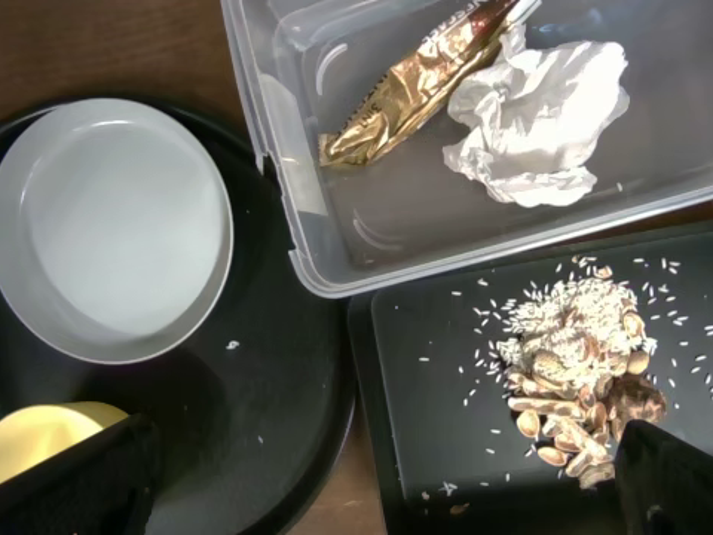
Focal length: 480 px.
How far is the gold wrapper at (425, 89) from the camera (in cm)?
30.4
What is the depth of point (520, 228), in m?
0.323
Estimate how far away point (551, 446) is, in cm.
33.1
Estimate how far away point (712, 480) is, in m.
0.069
